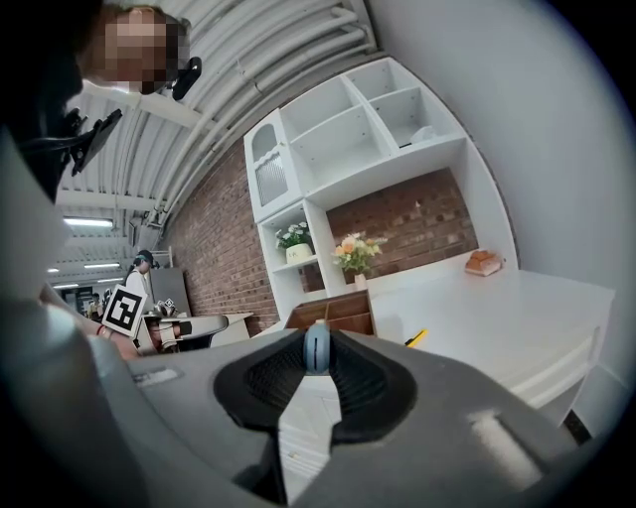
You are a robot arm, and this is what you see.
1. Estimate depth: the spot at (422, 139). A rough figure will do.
453 mm
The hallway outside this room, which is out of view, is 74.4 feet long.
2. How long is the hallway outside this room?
The hallway outside this room is 74.4 feet long.
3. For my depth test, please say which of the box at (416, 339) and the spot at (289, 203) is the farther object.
the spot at (289, 203)
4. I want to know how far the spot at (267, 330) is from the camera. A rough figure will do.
576 mm
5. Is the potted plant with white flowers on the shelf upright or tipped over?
The potted plant is upright.
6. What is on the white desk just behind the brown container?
A vase of flowers is just behind the brown container.
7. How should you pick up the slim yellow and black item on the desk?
Grip gently across its middle.
